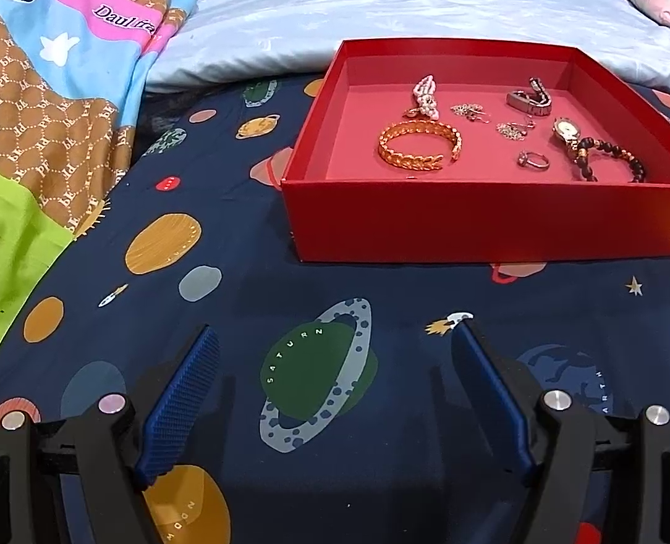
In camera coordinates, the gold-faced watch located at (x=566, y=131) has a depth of 230 mm.
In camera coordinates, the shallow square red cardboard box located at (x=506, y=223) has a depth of 154 mm.
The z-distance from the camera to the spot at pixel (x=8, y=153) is 246 mm.
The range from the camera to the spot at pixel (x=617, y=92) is 218 mm.
